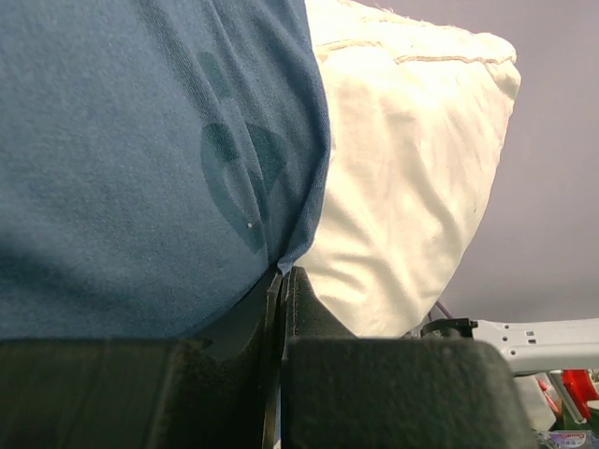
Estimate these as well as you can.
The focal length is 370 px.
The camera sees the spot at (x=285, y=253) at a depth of 14.1 centimeters.
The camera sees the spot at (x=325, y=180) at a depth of 15.2 centimeters.
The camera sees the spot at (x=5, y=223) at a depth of 8.0 centimeters.
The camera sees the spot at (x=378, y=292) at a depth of 18.6 centimeters.
